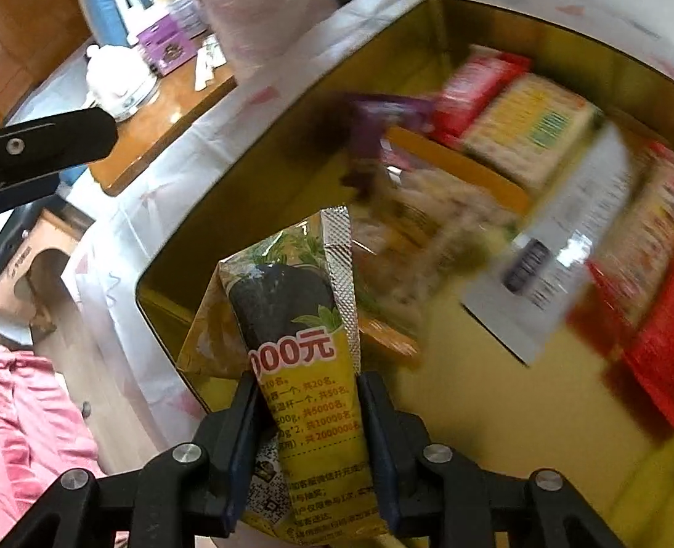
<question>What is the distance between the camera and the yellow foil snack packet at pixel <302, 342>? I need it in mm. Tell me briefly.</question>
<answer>It's roughly 99 millimeters from the lens.</answer>
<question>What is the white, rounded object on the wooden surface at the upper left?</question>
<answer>It looks like a white teapot.</answer>
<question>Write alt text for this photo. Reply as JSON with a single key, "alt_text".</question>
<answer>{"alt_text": "A black gripper holds a yellow snack packet with Chinese text over an open gold container of assorted packaged snacks."}</answer>
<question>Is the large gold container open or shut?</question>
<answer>It is open, with its contents in view.</answer>
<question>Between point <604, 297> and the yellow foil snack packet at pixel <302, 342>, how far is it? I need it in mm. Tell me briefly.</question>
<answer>Close to 134 millimeters.</answer>
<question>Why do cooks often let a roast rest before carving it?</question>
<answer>Resting lets the juices settle back through the meat, so less runs out when it is cut.</answer>
